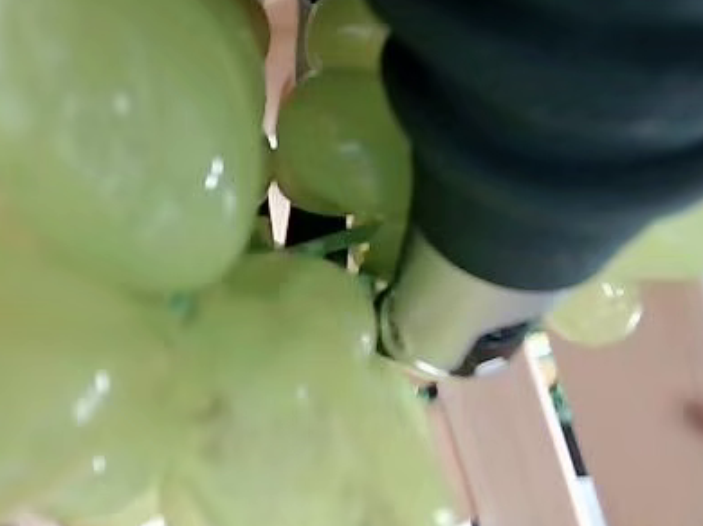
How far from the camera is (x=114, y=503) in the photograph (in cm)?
7.0

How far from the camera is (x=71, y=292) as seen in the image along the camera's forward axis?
0.208 ft

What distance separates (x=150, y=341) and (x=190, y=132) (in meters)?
0.027

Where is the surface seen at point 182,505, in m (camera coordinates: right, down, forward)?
(-0.023, 0.033, 0.073)

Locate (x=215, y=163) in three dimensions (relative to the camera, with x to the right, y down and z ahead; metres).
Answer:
(-0.016, -0.011, 0.064)

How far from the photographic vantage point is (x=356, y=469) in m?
0.079

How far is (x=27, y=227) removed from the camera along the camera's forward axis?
0.195ft

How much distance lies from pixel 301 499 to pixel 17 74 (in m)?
0.060

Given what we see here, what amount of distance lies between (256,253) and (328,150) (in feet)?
0.065

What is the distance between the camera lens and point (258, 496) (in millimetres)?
73

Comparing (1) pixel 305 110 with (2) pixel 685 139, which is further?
(1) pixel 305 110

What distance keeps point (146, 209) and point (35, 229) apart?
0.042 feet

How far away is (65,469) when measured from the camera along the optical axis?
0.203 feet

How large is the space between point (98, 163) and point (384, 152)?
45 millimetres

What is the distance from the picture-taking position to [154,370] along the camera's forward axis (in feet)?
0.227

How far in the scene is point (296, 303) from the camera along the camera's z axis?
8.1 centimetres

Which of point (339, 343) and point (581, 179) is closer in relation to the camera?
point (581, 179)

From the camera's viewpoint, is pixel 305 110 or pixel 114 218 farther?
pixel 305 110

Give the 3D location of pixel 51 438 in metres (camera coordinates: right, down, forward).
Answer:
(-0.034, 0.020, 0.059)

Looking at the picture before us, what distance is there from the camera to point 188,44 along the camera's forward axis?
61 mm

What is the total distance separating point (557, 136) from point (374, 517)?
5.6cm
